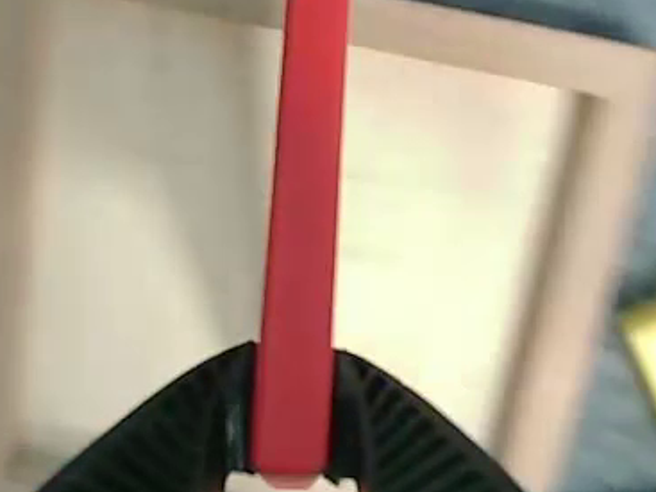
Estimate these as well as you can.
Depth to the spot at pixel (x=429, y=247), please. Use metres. It's about 0.158 metres away.
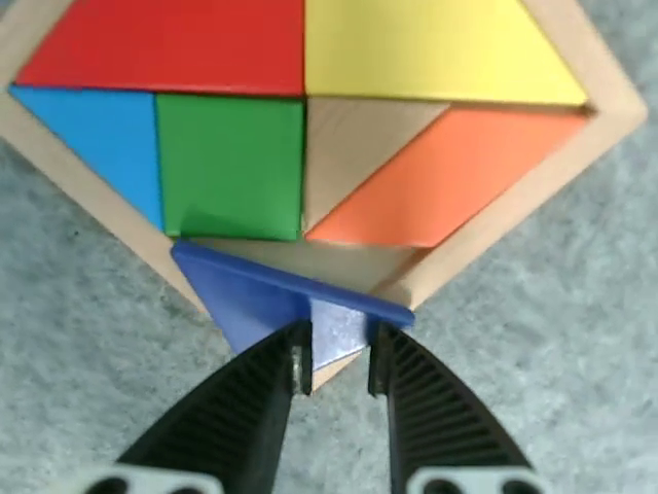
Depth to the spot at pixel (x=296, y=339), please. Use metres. It's about 0.115 metres away.
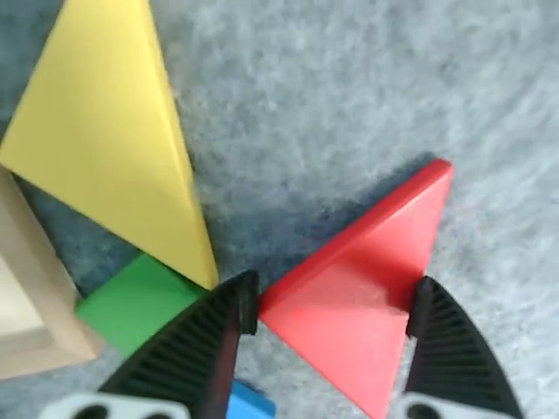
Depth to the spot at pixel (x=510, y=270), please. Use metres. It's about 0.122 metres away.
